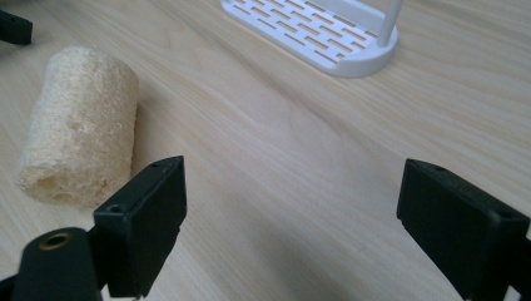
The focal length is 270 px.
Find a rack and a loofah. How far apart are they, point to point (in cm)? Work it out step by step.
Rack: pixel (319, 38), depth ≈ 21.7 cm
Loofah: pixel (80, 147), depth ≈ 13.0 cm
Difference in the image plane ≈ 15.9 cm
Depth difference = 21.7 − 13.0 = 8.7 cm
Straight-line distance = √(difference in the image plane² + depth difference²) = √(15.9² + 8.7²) = 18.1 cm
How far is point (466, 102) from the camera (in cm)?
17.8
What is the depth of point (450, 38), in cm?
21.0
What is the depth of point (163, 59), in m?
0.221
